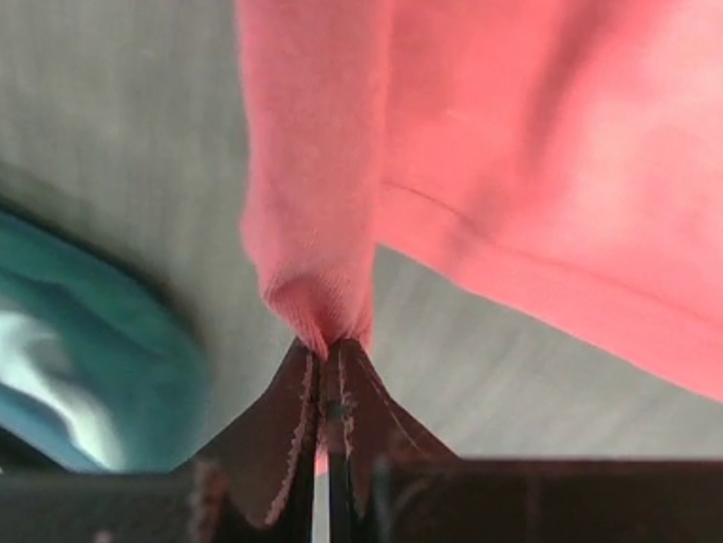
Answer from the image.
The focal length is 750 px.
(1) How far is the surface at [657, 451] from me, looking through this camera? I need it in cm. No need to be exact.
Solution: Around 23 centimeters
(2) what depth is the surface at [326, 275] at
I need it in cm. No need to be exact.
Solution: Around 14 centimeters
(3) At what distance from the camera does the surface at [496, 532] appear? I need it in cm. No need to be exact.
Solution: Around 3 centimeters
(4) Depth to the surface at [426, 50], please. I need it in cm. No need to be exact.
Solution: Around 16 centimeters
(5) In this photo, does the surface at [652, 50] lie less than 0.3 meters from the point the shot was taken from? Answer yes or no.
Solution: Yes
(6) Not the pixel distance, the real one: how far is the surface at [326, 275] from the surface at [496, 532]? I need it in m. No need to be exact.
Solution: Around 0.11 meters
